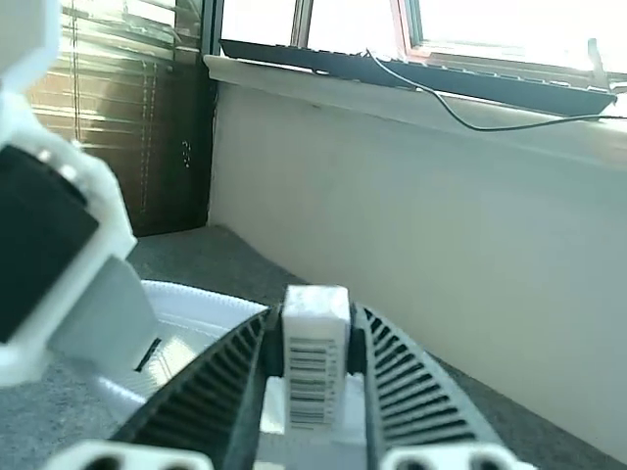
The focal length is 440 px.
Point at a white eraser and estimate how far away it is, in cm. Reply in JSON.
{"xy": [313, 352], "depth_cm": 11.9}
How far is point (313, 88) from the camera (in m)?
0.49
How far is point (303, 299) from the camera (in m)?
0.12
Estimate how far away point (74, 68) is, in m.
0.57
